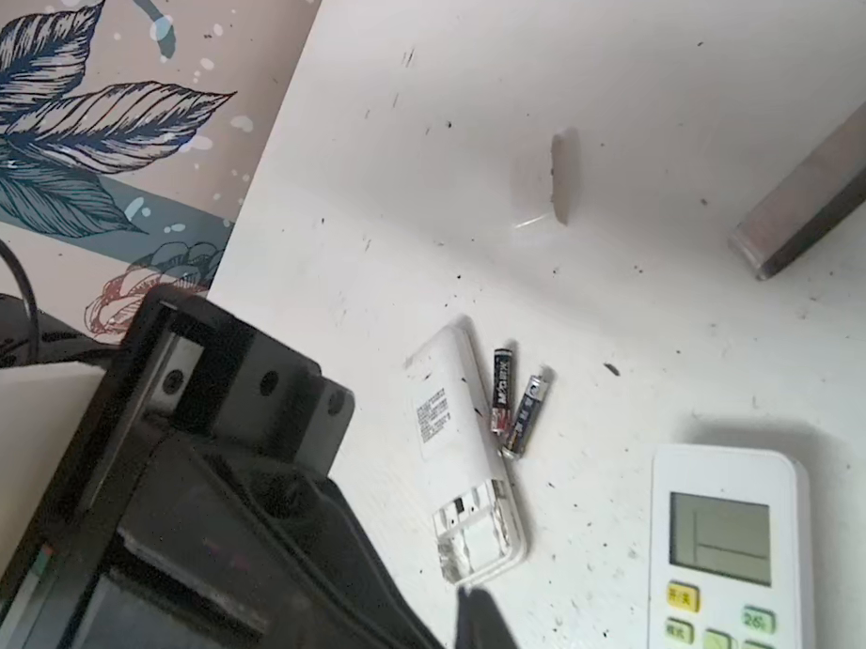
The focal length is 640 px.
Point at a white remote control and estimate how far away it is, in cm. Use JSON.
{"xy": [730, 632], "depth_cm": 22.0}
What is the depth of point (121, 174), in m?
0.73
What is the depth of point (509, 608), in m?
0.31
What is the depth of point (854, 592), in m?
0.21
